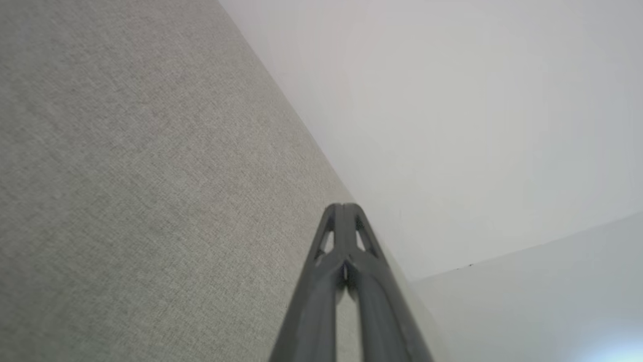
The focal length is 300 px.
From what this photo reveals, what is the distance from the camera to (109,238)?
16.2cm

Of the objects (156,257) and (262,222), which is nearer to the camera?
(156,257)

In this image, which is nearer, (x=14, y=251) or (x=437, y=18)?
(x=14, y=251)

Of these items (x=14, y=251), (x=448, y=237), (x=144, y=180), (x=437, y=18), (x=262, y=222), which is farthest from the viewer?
(x=448, y=237)

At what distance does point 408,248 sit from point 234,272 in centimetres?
67.8

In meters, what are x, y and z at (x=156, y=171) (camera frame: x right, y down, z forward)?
(-0.104, -0.006, 0.197)

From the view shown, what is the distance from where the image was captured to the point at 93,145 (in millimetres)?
171

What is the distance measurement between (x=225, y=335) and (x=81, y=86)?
172mm

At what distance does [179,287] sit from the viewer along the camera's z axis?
183 millimetres

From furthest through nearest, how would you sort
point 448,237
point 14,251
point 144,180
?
1. point 448,237
2. point 144,180
3. point 14,251

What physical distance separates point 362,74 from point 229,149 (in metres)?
0.38

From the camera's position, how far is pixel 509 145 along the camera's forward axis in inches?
23.01

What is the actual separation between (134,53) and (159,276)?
16.0 cm

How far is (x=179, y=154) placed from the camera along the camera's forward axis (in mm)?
217

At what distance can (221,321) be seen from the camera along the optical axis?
197 millimetres

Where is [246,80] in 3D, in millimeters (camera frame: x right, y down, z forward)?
(-85, -113, 343)

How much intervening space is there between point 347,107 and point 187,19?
358 mm

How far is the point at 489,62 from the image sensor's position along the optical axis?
1.626ft

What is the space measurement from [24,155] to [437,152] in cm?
62.0

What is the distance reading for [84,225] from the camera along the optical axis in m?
0.15

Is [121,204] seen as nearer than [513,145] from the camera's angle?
Yes

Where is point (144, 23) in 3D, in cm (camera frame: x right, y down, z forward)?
(-14.3, -12.7, 24.4)

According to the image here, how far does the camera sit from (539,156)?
58.4cm
